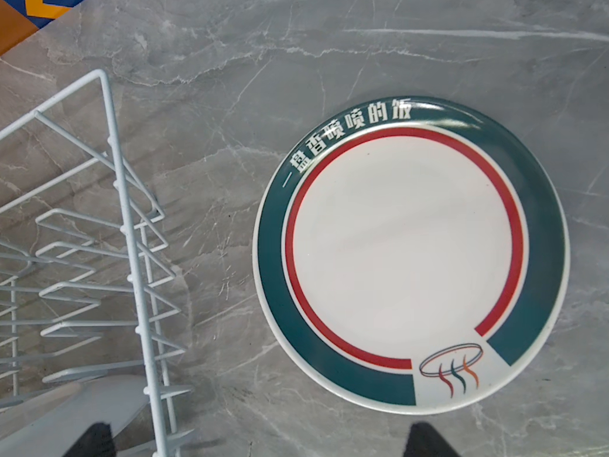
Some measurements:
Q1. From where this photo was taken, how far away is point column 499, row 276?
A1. 235 mm

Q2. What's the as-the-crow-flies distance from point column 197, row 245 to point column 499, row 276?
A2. 212 mm

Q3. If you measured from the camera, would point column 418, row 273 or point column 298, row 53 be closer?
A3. point column 418, row 273

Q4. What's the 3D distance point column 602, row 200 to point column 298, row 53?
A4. 227 mm

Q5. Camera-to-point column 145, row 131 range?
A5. 356 mm

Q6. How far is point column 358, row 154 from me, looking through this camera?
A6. 272 mm

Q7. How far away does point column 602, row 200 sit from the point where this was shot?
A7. 242 mm

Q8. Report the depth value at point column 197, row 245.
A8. 314 mm

